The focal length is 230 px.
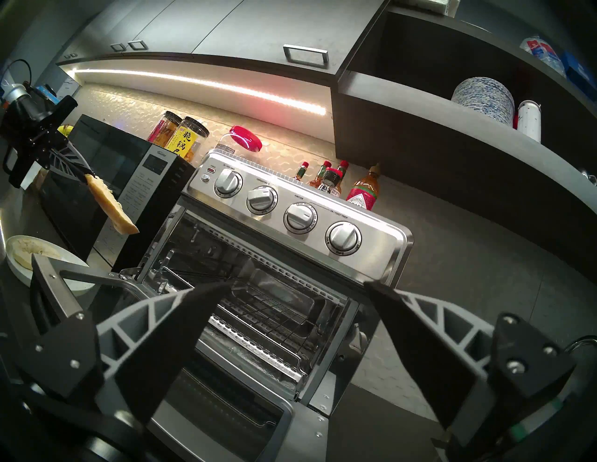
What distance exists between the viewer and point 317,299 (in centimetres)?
33.4

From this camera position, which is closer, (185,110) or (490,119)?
(490,119)

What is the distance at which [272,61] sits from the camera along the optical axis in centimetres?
49.7

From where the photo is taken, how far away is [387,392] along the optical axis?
563 mm

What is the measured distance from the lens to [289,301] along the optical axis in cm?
34.9

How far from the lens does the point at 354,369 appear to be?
28.4cm

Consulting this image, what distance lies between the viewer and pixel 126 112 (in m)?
1.094

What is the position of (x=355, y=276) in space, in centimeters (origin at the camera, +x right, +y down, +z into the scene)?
(8.1, 6.8, 30.3)

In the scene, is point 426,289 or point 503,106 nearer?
point 503,106

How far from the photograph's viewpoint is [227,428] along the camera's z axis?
0.270 m

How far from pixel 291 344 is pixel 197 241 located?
238 mm

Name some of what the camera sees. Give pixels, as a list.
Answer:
- dark wire rack (275, 309)

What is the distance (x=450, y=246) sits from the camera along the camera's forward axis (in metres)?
0.642

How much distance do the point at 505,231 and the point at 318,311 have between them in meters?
0.686

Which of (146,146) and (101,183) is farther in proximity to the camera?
(146,146)

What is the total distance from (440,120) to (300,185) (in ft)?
1.093

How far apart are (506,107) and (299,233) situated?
2.002 ft

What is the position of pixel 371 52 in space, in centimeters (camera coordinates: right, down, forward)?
(21.1, -48.0, 56.5)
